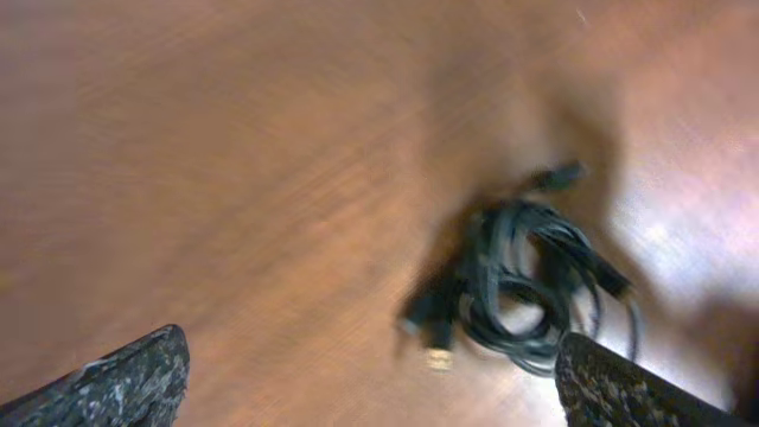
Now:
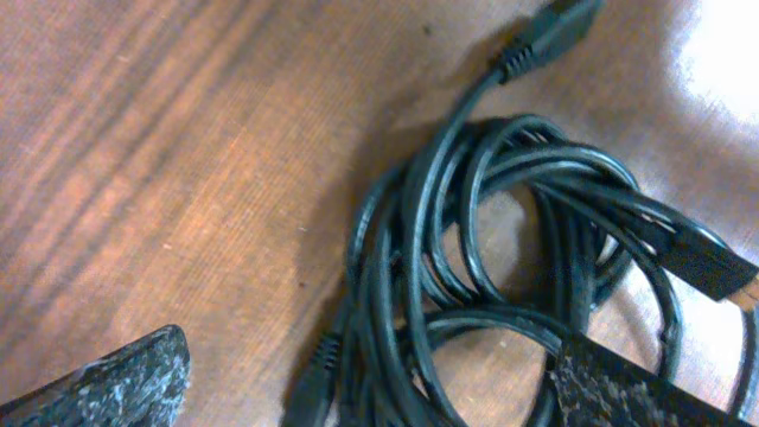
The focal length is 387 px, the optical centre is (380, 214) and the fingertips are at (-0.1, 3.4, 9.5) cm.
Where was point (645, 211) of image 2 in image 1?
[590, 256]
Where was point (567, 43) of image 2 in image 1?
[568, 186]
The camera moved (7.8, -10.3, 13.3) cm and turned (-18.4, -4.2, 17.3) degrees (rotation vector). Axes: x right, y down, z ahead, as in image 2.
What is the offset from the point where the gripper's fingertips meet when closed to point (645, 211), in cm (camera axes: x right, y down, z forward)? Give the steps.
In image 1: (590, 256)
Lens distortion: small
Without the rotation = (590, 256) rotated by (18.4, 4.2, -17.3) degrees = (622, 55)
Disparity in y = 55 - 211 = -156 px
Pixels from centre = 55 - 214 = -159 px
Depth = (focal length × move down - pixels from centre × move ahead) / disparity = (387 × (-10.3) - (-159) × 13.3) / (-156) = (-3986.1 - (-2114.7)) / (-156) = -1871.4 / (-156) = 12.0 cm
Right of the camera = (x - centre x) × depth / focal length = (645 - 380) × 12.0 / 387 = 8.2 cm
Down from the camera = (y - centre y) × depth / focal length = (211 - 214) × 12.0 / 387 = -0.1 cm
Offset = (right, down, depth) - fingertips = (8.2, -0.1, 12.0) - (-0.1, 3.4, 9.5) = (8.3, -3.5, 2.5) cm
Between the fingers? no
